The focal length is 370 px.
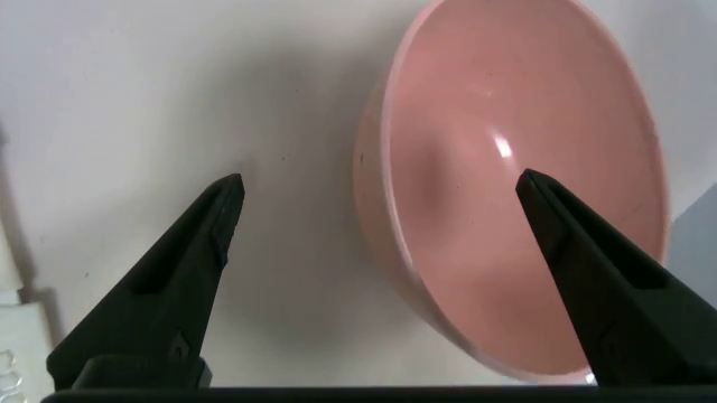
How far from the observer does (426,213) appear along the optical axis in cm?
19.2

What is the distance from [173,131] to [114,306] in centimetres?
10.3

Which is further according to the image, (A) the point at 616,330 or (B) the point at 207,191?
(B) the point at 207,191

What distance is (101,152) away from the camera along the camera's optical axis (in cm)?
14.6

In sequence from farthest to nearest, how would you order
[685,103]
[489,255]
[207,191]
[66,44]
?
[685,103] > [489,255] > [66,44] > [207,191]

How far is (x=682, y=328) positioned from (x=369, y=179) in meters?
0.084

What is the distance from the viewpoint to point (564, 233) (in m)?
0.102

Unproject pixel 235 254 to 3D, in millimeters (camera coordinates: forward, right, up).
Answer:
(162, -53, -21)

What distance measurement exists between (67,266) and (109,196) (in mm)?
30

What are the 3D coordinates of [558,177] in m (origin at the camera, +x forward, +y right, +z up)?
(0.193, 0.107, 0.015)

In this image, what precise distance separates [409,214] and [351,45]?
0.097 meters

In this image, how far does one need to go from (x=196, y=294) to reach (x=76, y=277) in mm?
81

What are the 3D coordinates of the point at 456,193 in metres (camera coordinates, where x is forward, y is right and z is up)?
(0.198, 0.054, 0.007)

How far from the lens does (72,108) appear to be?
144 mm

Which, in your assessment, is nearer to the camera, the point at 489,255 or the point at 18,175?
the point at 18,175

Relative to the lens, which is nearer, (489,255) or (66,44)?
(66,44)

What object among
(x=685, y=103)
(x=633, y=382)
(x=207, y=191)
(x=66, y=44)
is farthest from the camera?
(x=685, y=103)

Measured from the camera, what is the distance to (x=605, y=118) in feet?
0.571

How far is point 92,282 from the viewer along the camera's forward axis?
5.53 inches

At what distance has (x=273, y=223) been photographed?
17.1cm

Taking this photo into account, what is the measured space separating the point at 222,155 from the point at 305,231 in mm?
51

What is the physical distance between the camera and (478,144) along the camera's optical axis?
200mm

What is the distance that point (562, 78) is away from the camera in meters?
0.176
